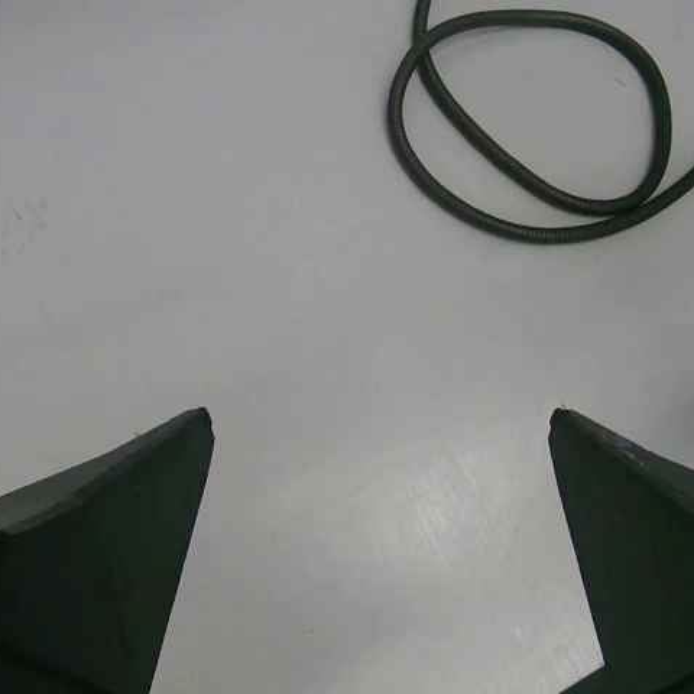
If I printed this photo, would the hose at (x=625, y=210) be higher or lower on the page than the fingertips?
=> higher
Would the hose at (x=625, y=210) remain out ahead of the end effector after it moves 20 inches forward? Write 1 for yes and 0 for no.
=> 0
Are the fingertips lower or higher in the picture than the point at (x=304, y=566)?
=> higher
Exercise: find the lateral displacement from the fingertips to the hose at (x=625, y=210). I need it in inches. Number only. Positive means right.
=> 8.1
